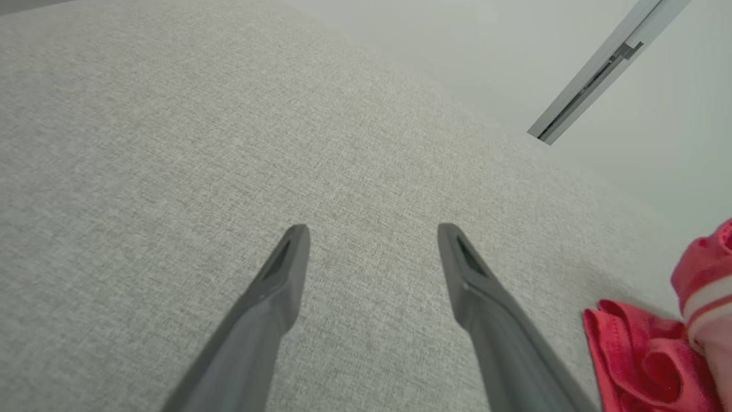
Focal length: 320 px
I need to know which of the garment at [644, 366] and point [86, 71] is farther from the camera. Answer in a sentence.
Point [86, 71] sits farther back.

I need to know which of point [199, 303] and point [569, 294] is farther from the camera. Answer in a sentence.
Point [569, 294] sits farther back.

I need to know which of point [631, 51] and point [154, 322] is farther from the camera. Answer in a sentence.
Point [631, 51] sits farther back.

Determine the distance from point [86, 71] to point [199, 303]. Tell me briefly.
Just about 16.4cm.

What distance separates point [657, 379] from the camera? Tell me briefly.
15.4cm or so.

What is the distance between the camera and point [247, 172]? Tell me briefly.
Looks like 17.6cm.

